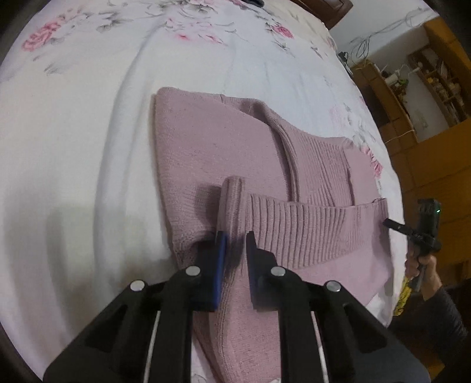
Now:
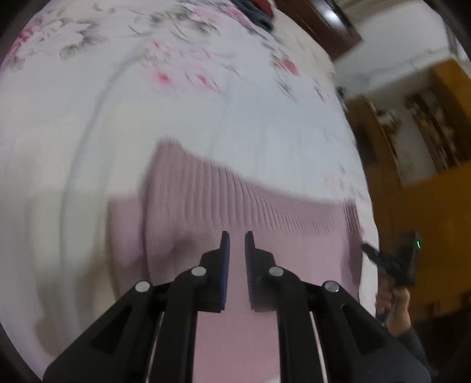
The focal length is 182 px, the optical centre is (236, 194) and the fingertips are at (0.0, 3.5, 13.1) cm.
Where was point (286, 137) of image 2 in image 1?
[287, 77]
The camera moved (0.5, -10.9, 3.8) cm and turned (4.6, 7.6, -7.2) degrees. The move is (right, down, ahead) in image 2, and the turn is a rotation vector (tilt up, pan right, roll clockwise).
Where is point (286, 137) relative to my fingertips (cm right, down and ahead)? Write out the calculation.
Match in image 1: (287, 77)
Lens distortion: too large to triangulate
Estimated depth ≈ 32.7 cm
Right of the camera ≈ 9.7 cm
Down from the camera ≈ -10.8 cm
Offset = (right, down, depth) - fingertips = (9.7, -10.8, 32.7) - (0.0, 3.5, 13.1) = (9.7, -14.3, 19.6) cm
Is that point where the fingertips would close? no
